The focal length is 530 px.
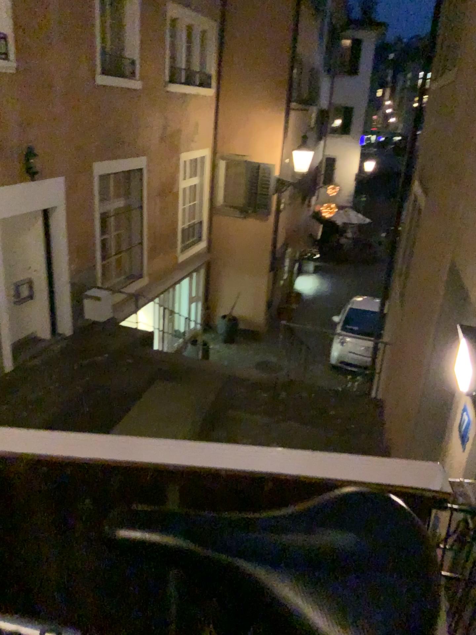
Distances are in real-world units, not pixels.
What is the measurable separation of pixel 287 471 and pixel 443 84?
433cm

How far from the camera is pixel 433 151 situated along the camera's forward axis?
420cm

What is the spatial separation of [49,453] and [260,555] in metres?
0.41

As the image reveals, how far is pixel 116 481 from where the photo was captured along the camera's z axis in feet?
2.35

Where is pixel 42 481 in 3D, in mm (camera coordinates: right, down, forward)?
(-289, 253, 781)

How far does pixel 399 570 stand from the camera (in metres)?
0.39

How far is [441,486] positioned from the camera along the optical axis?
2.34 feet

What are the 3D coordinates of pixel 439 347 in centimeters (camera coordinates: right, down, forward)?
(139, 25, 364)

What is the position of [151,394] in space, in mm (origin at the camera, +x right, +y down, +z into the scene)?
(-805, 787, 4949)

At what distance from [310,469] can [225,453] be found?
4.5 inches

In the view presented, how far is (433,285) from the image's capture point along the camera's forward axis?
3.69 metres

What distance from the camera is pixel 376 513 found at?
0.43m

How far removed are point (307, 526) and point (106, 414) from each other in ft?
14.2

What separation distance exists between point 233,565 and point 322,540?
3.0 inches

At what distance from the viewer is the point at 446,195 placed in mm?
3695

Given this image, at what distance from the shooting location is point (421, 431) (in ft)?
12.9

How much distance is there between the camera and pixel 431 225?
3998 millimetres
